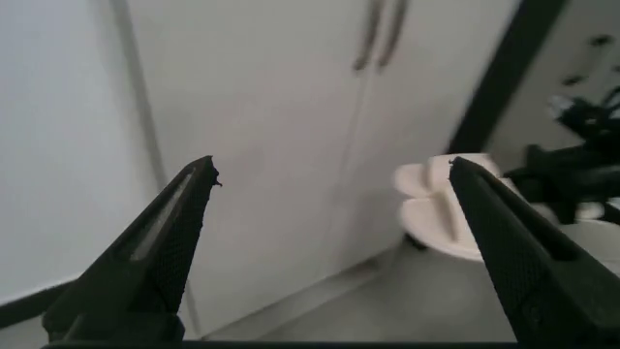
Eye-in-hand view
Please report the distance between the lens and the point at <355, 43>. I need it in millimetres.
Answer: Close to 292 mm.
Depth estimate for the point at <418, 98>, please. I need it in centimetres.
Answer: The camera is 40.5 cm from the point at <418, 98>.
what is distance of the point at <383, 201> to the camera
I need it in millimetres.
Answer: 518 mm from the camera.
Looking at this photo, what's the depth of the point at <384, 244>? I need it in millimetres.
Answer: Looks like 660 mm.
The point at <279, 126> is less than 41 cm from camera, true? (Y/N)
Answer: Y
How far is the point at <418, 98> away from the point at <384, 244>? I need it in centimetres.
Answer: Somewhere around 35.2 cm.
